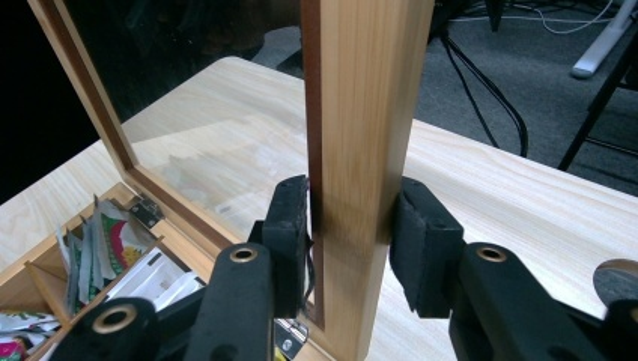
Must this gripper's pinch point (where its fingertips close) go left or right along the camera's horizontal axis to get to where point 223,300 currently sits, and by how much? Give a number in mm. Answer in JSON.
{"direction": "left", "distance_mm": 25}

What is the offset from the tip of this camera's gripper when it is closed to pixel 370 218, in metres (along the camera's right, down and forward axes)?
(0.005, 0.003, -0.028)

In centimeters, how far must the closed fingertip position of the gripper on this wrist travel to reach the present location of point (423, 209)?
3.6

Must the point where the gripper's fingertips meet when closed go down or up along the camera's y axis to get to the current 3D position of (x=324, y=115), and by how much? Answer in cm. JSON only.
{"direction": "up", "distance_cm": 2.1}

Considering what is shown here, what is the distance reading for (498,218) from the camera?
0.890 ft

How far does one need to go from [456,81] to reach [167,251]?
56.13 inches

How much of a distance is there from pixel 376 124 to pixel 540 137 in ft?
4.295

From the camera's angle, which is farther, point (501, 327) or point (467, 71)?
point (467, 71)

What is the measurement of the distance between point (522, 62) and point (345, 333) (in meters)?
1.631

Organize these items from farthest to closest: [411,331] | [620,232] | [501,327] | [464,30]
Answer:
1. [464,30]
2. [620,232]
3. [411,331]
4. [501,327]

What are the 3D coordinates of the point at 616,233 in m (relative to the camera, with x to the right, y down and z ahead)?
(0.228, 0.041, 0.249)

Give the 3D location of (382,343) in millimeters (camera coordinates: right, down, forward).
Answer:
(45, 114, 226)

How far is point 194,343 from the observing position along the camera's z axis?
0.047 meters

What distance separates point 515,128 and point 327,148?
131.3 centimetres

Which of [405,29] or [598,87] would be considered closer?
[405,29]

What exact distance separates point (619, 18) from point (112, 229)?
6.350 feet

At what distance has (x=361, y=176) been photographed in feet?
0.257

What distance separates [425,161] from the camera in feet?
1.057

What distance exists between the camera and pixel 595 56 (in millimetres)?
1290

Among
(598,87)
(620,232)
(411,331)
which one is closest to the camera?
(411,331)

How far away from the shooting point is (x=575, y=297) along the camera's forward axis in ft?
0.738

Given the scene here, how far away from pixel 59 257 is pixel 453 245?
0.275 metres

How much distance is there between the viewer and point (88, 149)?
42.3 centimetres

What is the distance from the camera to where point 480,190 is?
0.292 metres

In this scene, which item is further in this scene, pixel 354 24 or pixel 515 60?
pixel 515 60

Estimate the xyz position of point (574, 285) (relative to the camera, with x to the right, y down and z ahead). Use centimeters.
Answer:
(18.1, 7.5, 23.0)

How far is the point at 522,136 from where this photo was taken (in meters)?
1.137
